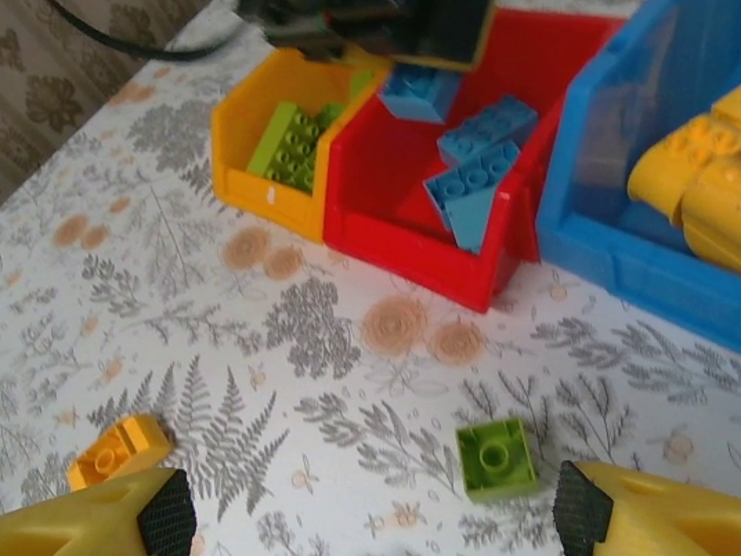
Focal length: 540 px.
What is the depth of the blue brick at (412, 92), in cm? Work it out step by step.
Actual size ≈ 3.7 cm
Edges: (383, 87), (454, 100)
Size in the image = √((454 − 383)² + (100 − 87)²) = 72 px
Depth = focal length × actual size ÷ size in the image = 540 × 3.7 ÷ 72 = 27.8 cm
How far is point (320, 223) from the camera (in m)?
0.35
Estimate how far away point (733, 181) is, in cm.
24.5
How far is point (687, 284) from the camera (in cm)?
22.9
